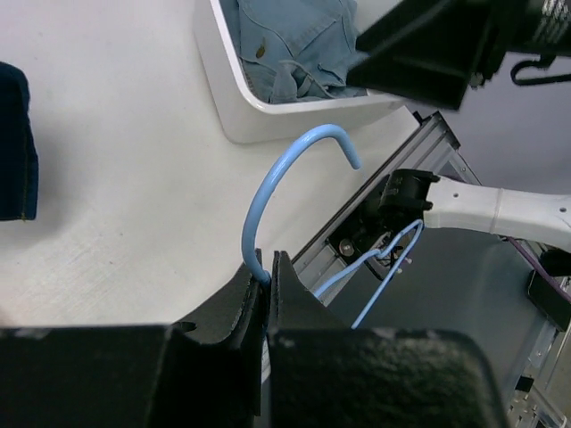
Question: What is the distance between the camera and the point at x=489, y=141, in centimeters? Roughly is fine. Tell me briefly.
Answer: The point at x=489, y=141 has a depth from the camera of 72 cm.

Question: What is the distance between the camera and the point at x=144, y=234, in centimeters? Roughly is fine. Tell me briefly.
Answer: The point at x=144, y=234 has a depth from the camera of 49 cm.

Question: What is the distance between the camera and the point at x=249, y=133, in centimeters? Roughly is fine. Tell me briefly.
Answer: The point at x=249, y=133 has a depth from the camera of 51 cm.

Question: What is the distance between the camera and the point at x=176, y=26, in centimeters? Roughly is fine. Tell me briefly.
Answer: The point at x=176, y=26 has a depth from the camera of 57 cm.

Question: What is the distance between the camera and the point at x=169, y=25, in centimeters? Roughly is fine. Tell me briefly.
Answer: The point at x=169, y=25 has a depth from the camera of 57 cm.

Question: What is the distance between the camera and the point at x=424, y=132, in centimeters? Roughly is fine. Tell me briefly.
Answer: The point at x=424, y=132 has a depth from the camera of 75 cm.

